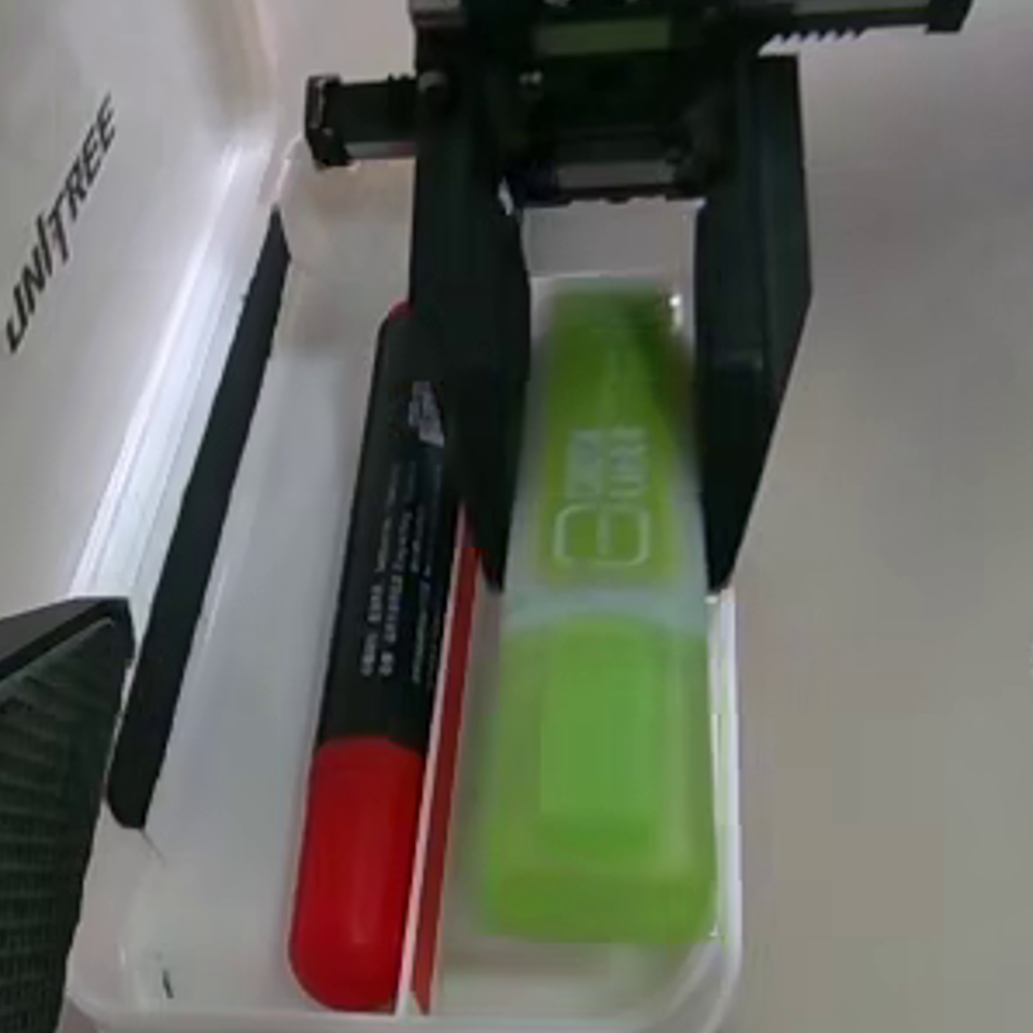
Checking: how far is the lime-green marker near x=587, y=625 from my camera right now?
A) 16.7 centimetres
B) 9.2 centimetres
A
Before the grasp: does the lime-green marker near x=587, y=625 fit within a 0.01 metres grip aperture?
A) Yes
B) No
B
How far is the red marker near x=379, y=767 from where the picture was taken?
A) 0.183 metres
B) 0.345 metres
A
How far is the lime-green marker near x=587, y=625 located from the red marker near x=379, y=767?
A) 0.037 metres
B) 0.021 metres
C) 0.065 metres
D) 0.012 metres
A
